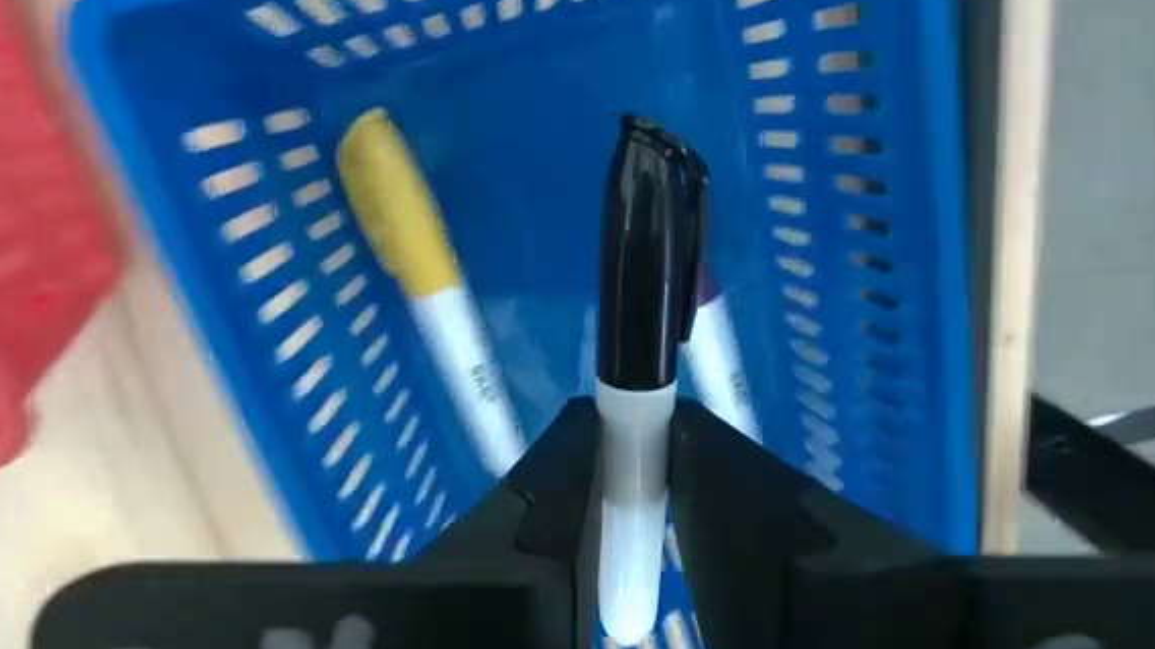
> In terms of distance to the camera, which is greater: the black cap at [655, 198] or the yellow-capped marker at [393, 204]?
The yellow-capped marker
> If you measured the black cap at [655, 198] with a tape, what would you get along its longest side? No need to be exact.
~4 centimetres
